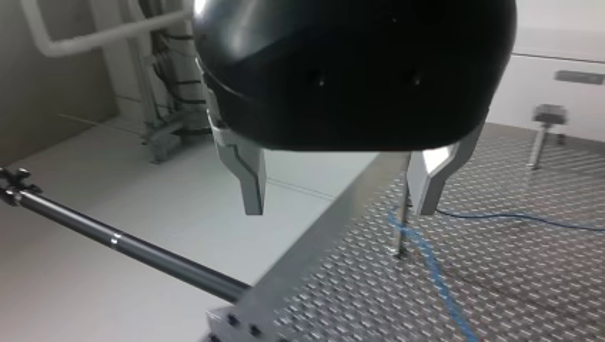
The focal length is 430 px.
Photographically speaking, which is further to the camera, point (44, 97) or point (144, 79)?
point (44, 97)

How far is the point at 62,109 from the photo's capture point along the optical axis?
8.004 ft

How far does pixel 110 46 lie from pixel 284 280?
7.717 ft

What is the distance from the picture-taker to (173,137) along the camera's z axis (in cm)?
228.8

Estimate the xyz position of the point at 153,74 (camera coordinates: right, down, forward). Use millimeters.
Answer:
(-754, -538, 2129)

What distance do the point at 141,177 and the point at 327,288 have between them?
5.859 feet

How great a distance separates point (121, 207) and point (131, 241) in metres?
1.36

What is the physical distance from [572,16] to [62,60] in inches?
94.13

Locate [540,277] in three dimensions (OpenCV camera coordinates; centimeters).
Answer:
(28.1, 11.2, 52.5)

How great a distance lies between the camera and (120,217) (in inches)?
71.95

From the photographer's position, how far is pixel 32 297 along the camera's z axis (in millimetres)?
1481

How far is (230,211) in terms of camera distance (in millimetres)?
1830

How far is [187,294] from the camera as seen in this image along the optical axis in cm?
145.9

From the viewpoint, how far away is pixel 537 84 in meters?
1.15

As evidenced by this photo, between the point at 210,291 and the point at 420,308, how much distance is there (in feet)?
0.88

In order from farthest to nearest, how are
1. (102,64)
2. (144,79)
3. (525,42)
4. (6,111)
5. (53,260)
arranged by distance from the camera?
(102,64), (6,111), (144,79), (53,260), (525,42)

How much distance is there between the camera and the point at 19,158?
2.32 metres

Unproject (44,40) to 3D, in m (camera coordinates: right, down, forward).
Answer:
(-1.009, -0.554, 1.669)

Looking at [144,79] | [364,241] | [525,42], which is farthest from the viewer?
[144,79]

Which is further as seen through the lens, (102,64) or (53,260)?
(102,64)

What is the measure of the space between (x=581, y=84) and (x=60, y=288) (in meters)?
1.71

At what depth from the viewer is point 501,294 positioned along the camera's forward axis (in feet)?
1.65
